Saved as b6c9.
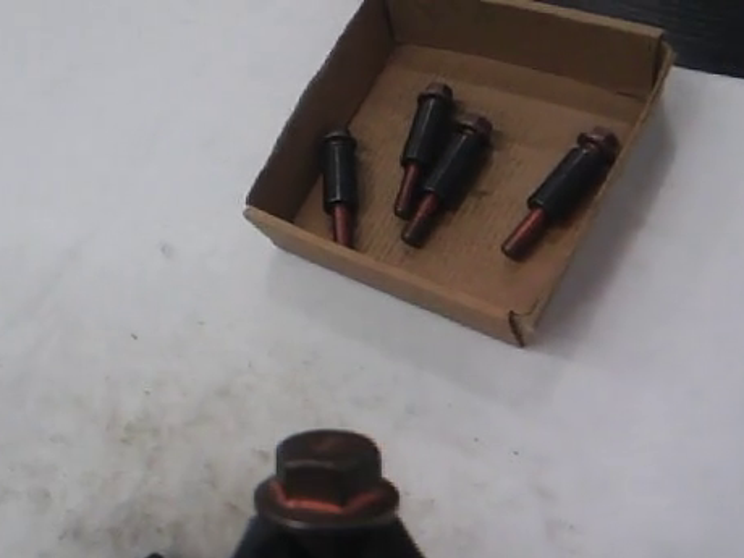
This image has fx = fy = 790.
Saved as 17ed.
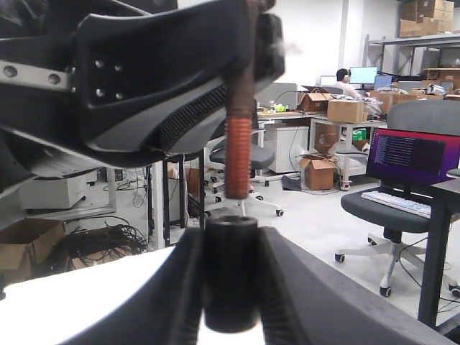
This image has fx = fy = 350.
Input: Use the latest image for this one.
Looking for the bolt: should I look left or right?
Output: Left
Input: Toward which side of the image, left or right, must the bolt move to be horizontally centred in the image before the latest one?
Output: Left
